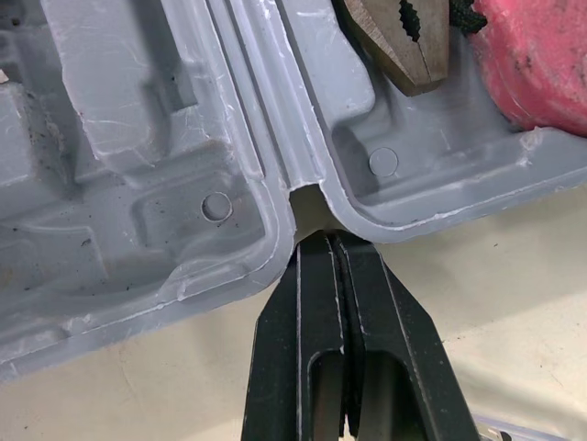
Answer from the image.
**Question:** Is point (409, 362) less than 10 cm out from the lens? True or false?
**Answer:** True.

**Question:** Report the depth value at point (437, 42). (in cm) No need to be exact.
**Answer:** 9

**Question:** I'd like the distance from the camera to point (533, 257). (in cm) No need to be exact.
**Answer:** 10

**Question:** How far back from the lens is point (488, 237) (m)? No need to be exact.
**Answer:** 0.10

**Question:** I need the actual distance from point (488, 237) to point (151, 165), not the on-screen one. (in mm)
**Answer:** 95

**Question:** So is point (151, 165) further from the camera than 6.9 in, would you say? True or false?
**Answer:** False.

